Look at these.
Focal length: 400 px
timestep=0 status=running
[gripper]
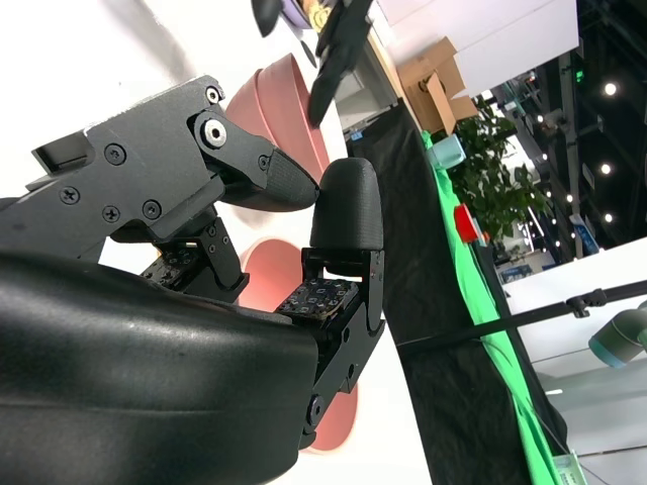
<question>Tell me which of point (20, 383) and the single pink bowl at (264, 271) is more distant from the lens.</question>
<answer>the single pink bowl at (264, 271)</answer>
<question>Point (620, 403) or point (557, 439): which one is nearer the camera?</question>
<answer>point (557, 439)</answer>
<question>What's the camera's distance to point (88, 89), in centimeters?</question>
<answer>about 23.3 centimetres</answer>
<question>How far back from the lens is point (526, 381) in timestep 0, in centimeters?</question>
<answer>about 102.3 centimetres</answer>
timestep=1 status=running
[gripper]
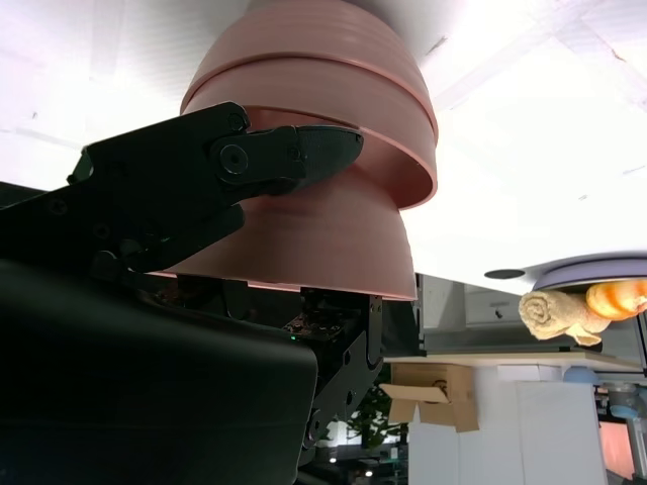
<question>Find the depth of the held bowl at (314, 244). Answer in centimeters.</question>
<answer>about 12.7 centimetres</answer>
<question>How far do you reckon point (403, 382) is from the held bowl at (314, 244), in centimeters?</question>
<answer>about 203.3 centimetres</answer>
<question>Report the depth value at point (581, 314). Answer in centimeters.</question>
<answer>about 52.7 centimetres</answer>
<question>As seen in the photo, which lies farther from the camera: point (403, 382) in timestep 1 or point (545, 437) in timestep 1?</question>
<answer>point (403, 382) in timestep 1</answer>
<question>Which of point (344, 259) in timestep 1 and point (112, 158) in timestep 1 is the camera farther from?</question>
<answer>point (344, 259) in timestep 1</answer>
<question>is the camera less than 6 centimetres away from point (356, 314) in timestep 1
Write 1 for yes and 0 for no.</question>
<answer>0</answer>
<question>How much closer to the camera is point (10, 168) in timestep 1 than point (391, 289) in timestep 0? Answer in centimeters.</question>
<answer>62.9 centimetres</answer>
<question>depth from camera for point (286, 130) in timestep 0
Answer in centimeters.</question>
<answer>about 31.1 centimetres</answer>
